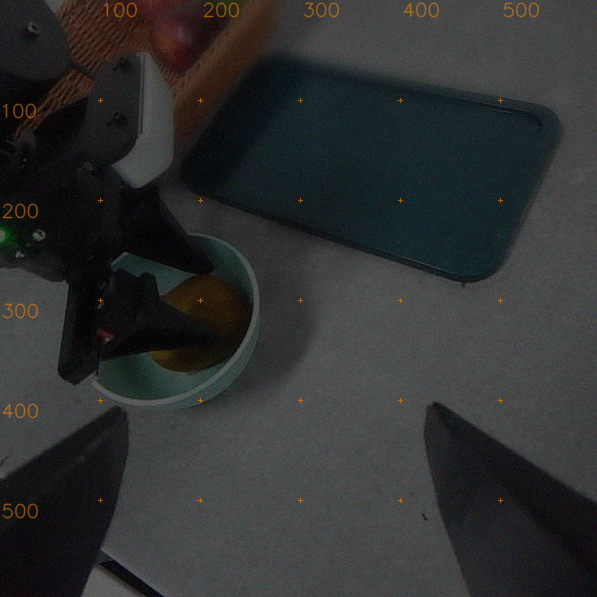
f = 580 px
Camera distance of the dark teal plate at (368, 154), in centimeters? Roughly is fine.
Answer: 46
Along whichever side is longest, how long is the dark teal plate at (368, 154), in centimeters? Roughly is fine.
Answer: 27
